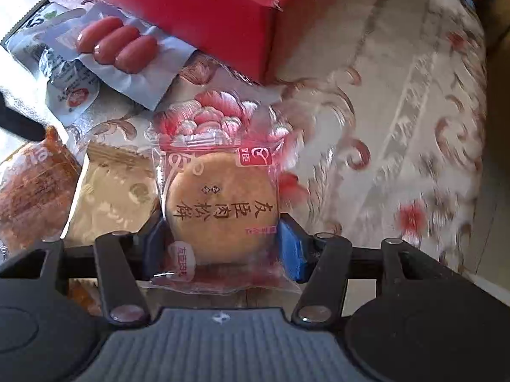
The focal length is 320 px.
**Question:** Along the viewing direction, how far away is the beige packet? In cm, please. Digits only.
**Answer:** 14.4

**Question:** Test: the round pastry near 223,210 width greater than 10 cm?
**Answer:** No

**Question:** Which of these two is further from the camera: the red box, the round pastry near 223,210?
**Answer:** red box

